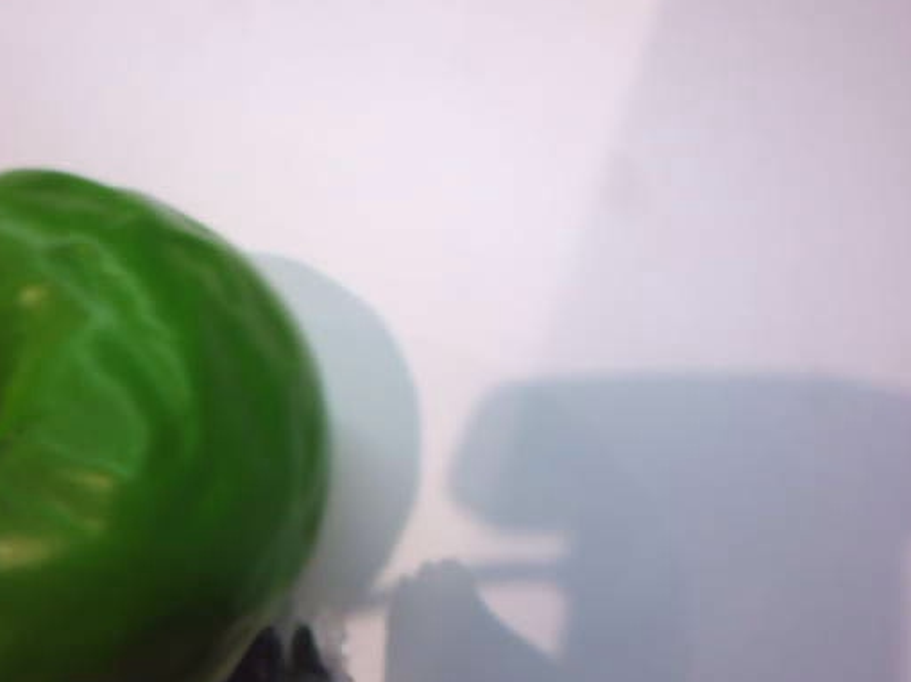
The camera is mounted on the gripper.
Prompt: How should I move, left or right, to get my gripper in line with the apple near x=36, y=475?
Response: Going by the photo, left.

